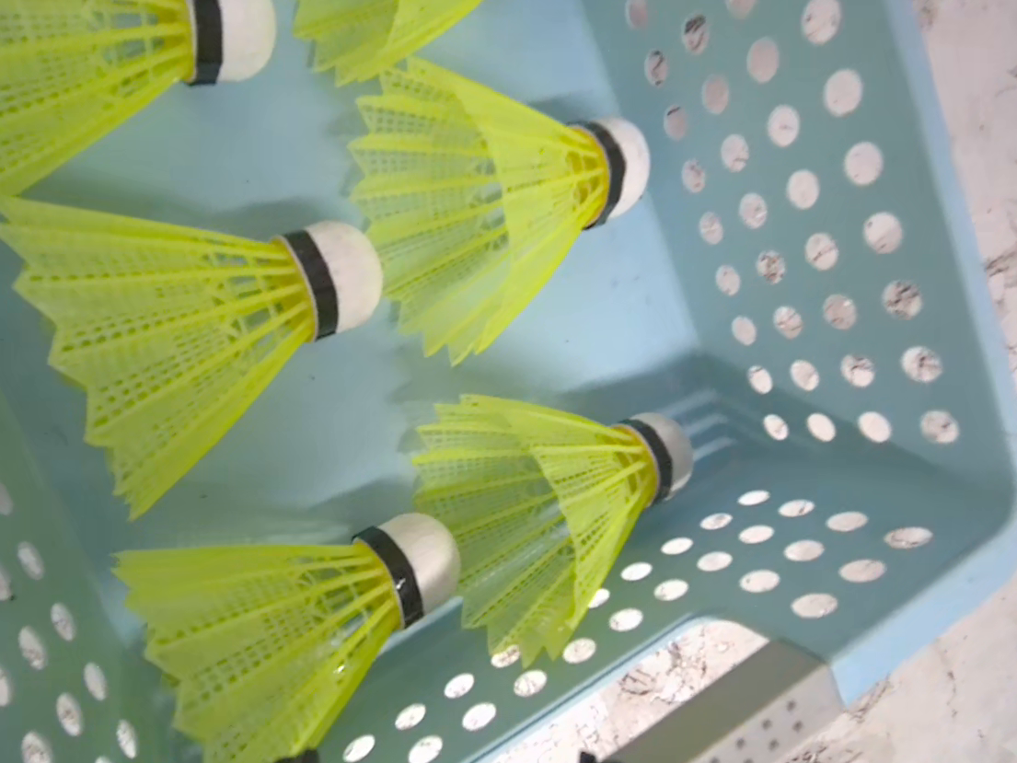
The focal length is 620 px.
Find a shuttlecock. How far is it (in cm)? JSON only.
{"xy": [504, 187], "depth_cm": 15.0}
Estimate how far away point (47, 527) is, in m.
0.15
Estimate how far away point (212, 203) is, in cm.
16.4
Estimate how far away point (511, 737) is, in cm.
14.2
